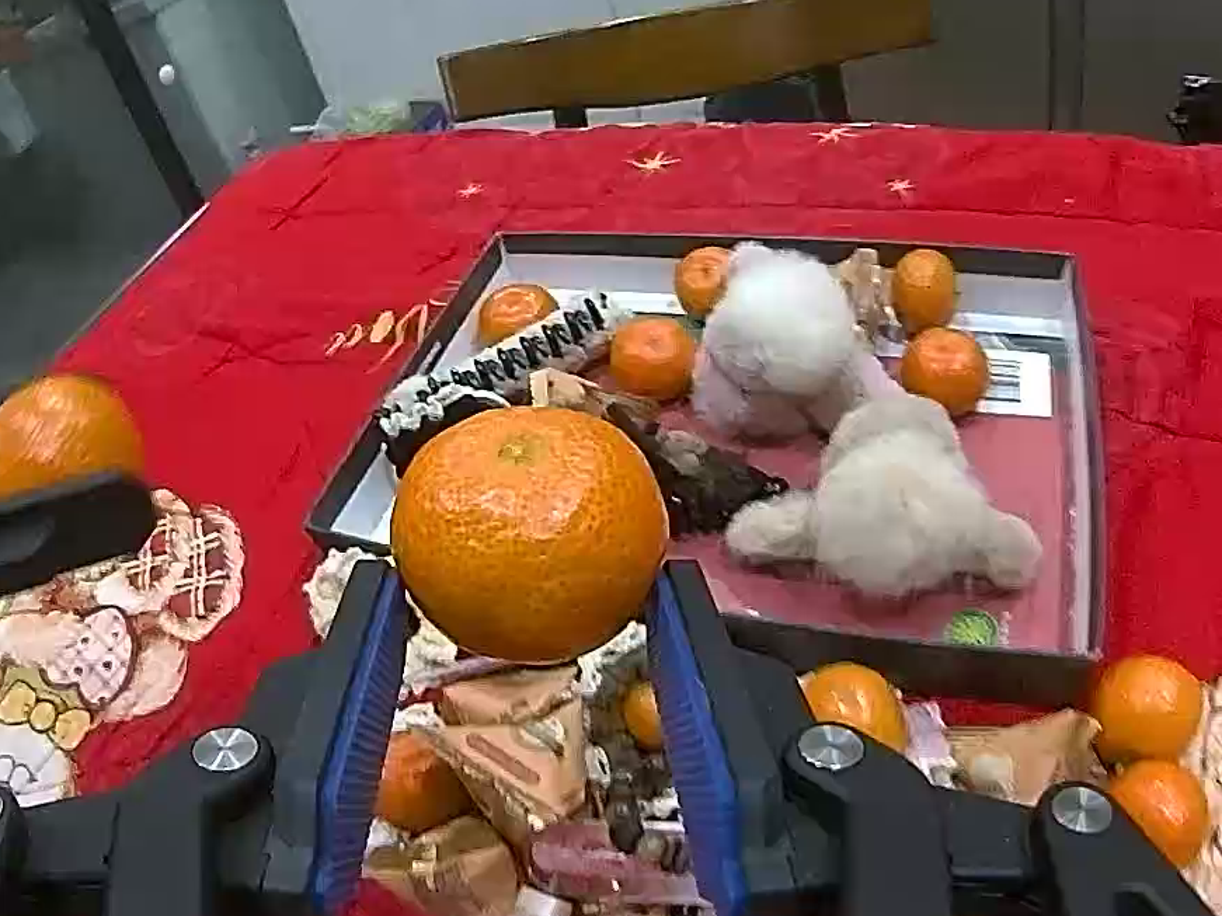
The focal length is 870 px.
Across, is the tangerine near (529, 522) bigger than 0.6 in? Yep
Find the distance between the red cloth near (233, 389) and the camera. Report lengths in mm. Approximately 517 mm
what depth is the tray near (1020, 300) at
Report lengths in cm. Approximately 36.6 cm
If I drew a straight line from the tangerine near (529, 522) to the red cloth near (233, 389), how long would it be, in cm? Approximately 44.7 cm
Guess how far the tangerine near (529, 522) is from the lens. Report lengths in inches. Approximately 4.3 in
